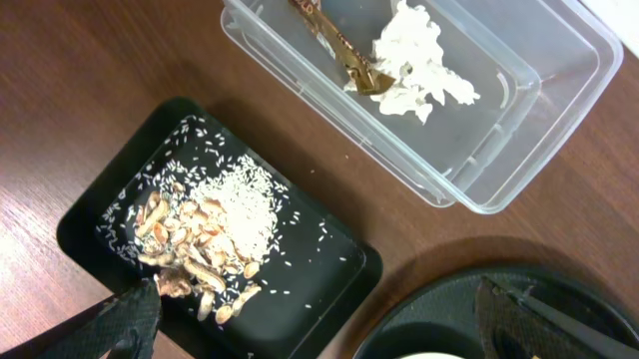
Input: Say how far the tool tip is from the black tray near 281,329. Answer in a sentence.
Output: The black tray near 281,329 is located 28 cm from the end effector's fingertips.
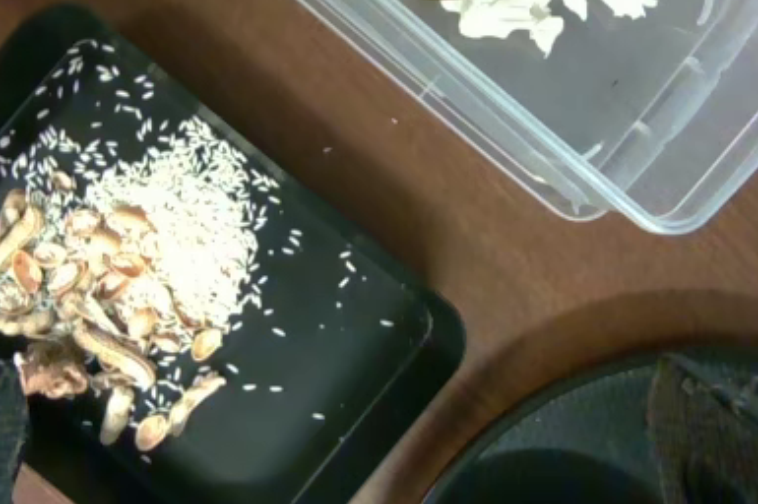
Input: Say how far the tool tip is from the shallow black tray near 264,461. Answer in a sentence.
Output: The shallow black tray near 264,461 is located 28 cm from the end effector's fingertips.
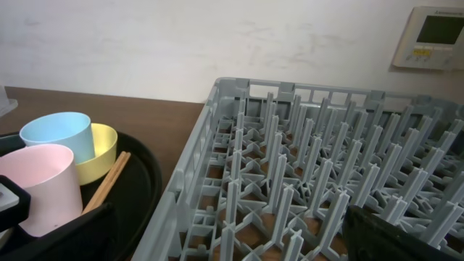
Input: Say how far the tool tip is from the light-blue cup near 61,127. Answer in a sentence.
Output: The light-blue cup near 61,127 is located 35 cm from the end effector's fingertips.
